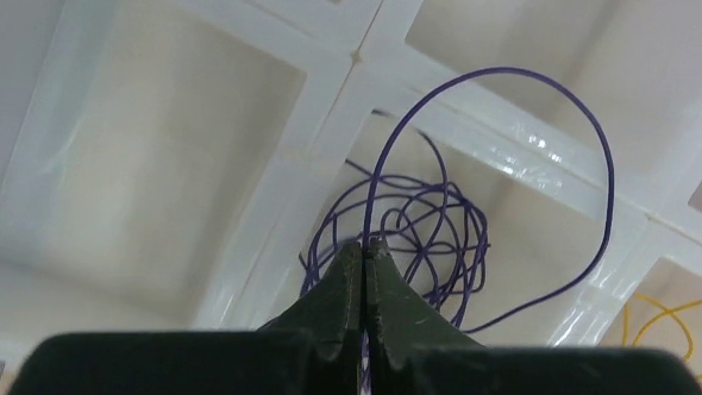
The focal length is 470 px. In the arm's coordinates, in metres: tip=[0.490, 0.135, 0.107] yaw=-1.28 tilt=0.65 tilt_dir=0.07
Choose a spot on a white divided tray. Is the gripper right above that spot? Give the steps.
White divided tray: pixel (146, 132)
Where the gripper would land: (342, 198)
Gap right in the image ≈ -0.086 m
Gap up in the image ≈ 0.033 m
Image right, in the arm's axes = (cos(yaw), sin(yaw)) = (cos(-1.28), sin(-1.28)) = (0.287, -0.958)
Image up, in the arm's axes = (-sin(yaw), cos(yaw)) = (0.958, 0.287)
Move = gap right * image right + gap up * image up = -0.086 * (0.287, -0.958) + 0.033 * (0.958, 0.287) = (0.007, 0.092) m
Goal = tip + move = (0.490, 0.135) + (0.007, 0.092) = (0.497, 0.227) m
Length of the move = sqrt(0.007^2 + 0.092^2) = 0.092 m
Lined up (within 0.02 m)? 0.092 >= 0.02, so no
